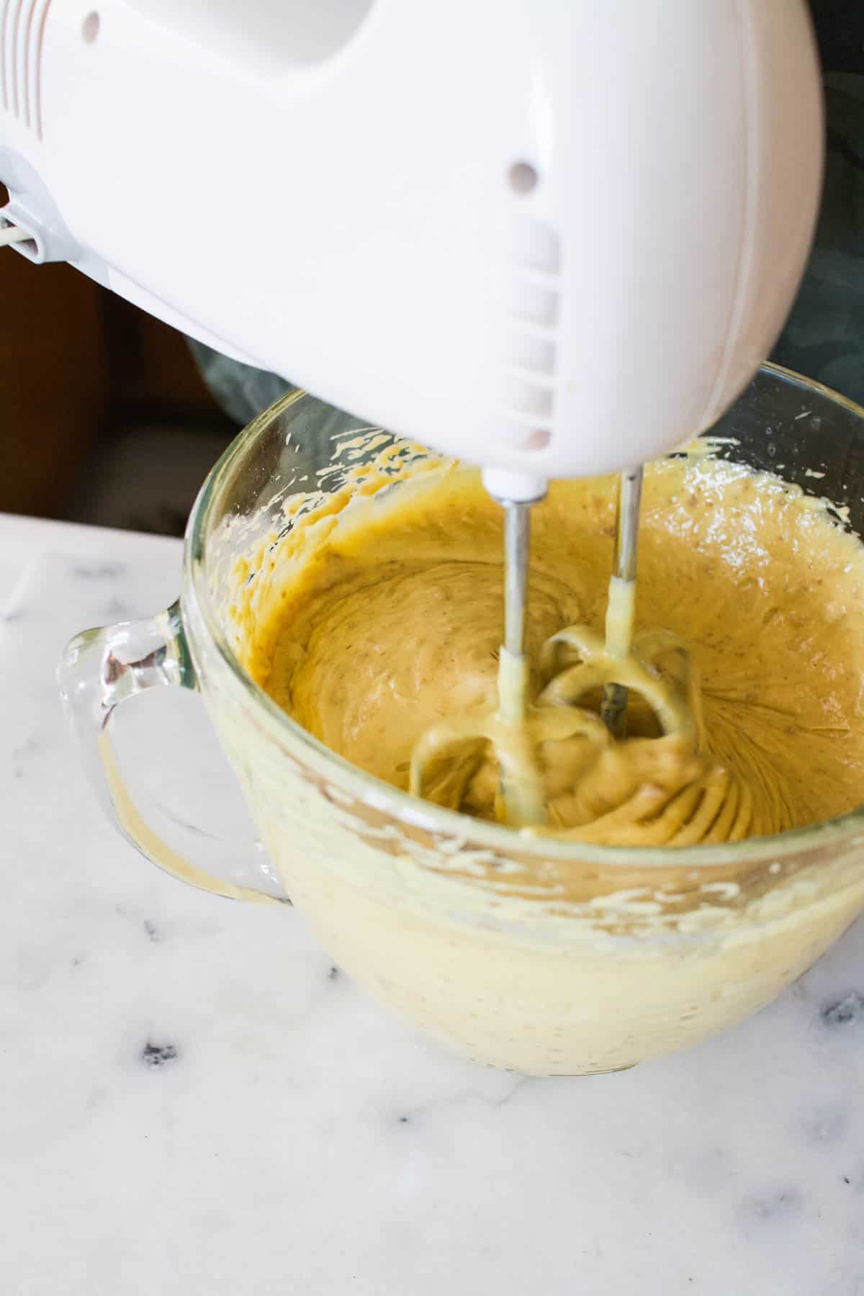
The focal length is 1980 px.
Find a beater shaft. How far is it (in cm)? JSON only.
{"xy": [615, 600], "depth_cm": 58.9}
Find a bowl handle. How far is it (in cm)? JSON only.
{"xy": [91, 717], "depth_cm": 62.9}
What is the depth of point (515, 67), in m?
0.428
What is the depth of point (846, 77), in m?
0.728
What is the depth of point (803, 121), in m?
0.447
